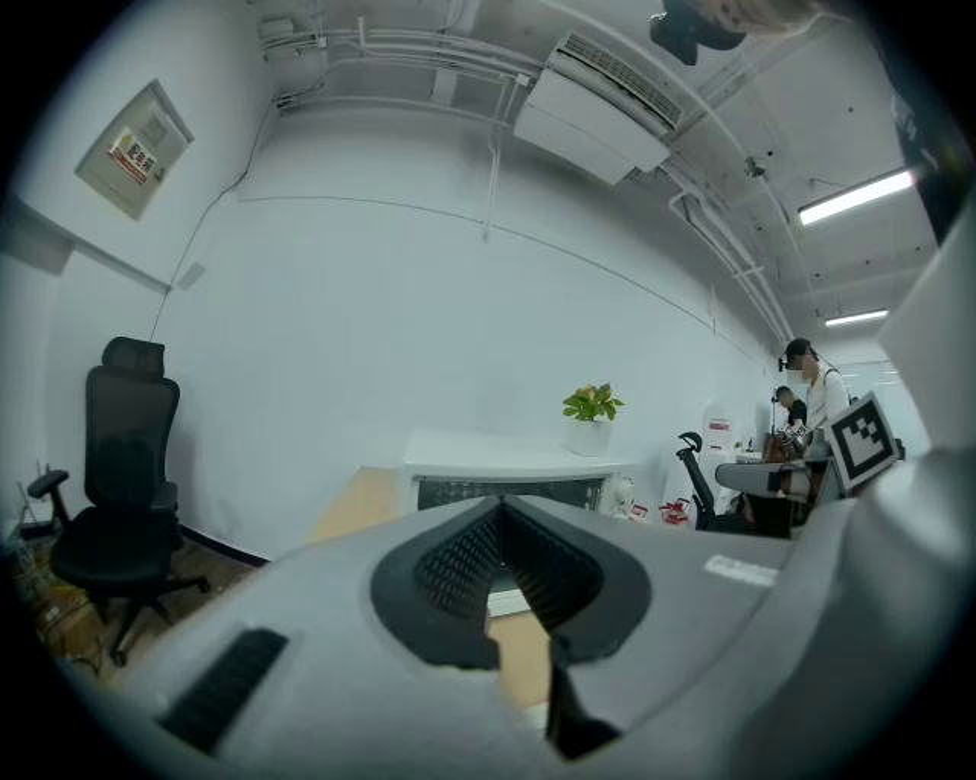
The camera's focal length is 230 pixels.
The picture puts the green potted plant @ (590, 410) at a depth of 0.43 meters.
